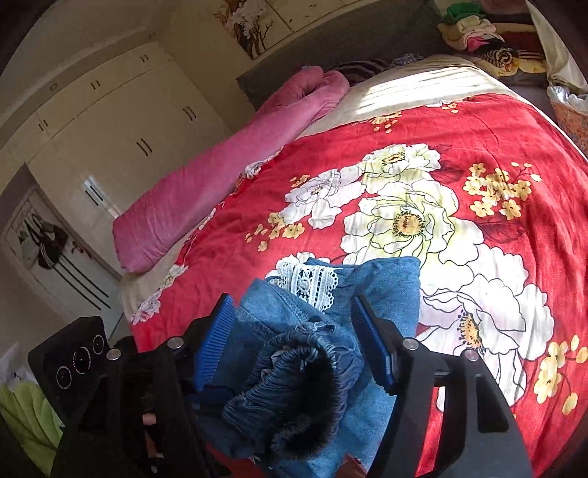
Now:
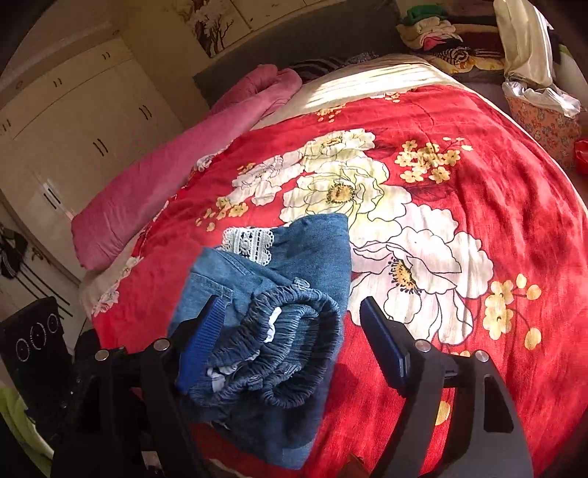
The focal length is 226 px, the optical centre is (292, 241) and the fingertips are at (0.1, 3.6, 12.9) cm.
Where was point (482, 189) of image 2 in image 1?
[553, 233]
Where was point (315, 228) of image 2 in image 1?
[386, 272]
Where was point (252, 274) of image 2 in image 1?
[304, 315]
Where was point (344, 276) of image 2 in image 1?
[410, 328]
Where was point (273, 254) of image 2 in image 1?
[336, 297]
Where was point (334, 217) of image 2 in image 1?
[407, 262]
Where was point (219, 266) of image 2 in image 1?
[271, 303]
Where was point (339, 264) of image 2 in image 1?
[407, 315]
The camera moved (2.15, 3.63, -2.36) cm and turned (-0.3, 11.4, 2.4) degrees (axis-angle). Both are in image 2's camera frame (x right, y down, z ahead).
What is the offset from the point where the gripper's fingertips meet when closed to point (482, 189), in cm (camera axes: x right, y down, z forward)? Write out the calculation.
In image 1: (553, 233)
Lens distortion: too large to triangulate
Estimated depth: about 17.0 cm
Right of the camera: about 20.2 cm
Down from the camera: about -5.6 cm
Offset = (right, down, depth) - fingertips = (20.2, -5.6, 17.0) - (0.1, 3.6, 12.9) = (20.1, -9.2, 4.1) cm
Between the fingers? no
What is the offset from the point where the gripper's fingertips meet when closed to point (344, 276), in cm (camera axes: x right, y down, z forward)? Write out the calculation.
In image 1: (410, 328)
Lens distortion: too large to triangulate
Estimated depth: about 18.6 cm
Right of the camera = (x - centre x) * depth / focal length = (344 - 292) * 18.6 / 226 = 4.3 cm
Down from the camera = (y - centre y) * depth / focal length = (276 - 241) * 18.6 / 226 = 2.9 cm
Offset = (right, down, depth) - fingertips = (4.3, 2.9, 18.6) - (0.1, 3.6, 12.9) = (4.2, -0.7, 5.7) cm
Between the fingers? no
